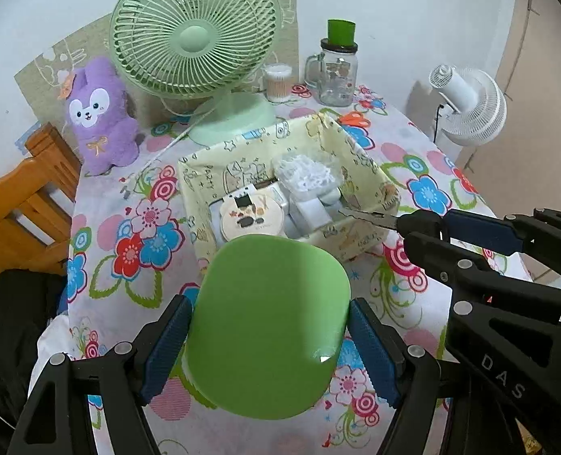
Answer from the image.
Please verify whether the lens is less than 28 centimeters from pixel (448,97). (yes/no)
No
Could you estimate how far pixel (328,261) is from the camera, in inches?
Looks like 4.7 inches.
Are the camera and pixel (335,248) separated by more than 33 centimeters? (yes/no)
No
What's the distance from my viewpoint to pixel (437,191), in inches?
Pixel (437,191) sits about 13.6 inches away.
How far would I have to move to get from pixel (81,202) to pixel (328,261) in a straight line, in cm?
Looks like 47.4 centimeters.
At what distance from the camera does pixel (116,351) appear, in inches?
Close to 2.5 inches.
